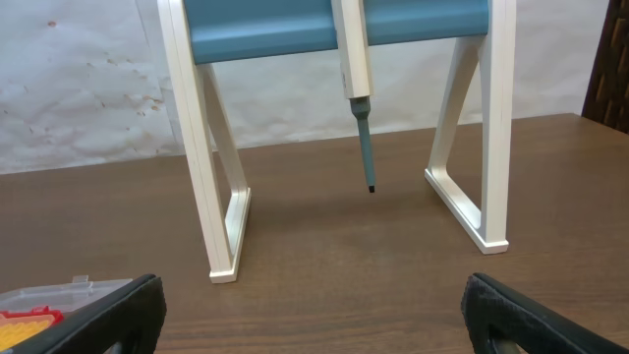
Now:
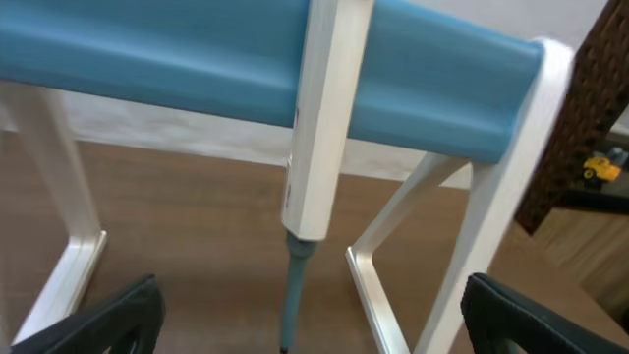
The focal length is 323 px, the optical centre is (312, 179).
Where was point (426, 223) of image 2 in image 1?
hidden
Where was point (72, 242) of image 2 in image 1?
[233, 192]
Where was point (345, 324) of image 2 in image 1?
[431, 215]
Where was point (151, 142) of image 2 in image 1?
[262, 139]
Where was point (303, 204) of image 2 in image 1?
[354, 78]
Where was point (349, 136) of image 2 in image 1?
[377, 46]
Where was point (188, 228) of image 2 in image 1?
[300, 182]
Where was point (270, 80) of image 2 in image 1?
[323, 27]
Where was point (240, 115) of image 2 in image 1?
[312, 51]
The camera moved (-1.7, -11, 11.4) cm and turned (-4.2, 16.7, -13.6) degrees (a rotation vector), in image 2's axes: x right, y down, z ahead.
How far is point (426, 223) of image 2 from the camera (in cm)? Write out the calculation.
Same point in image 1: hidden, so can't triangulate
Depth ≈ 50.8 cm
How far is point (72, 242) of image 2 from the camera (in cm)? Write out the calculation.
Same point in image 1: (233, 192)
Lens distortion: small
With the camera's turn undone = (233, 192) rotated by (4.2, -16.7, 13.6) degrees = (125, 135)
Shift in y = 135 − 242 = -107 px
Pixels from centre = 135 − 179 = -44 px
Depth = (focal length × move down − pixels from centre × move ahead) / shift = (323 × (-11) − (-44) × 11.4) / (-107) = (-3553 − (-501.6)) / (-107) = -3051.4 / (-107) = 28.5 cm
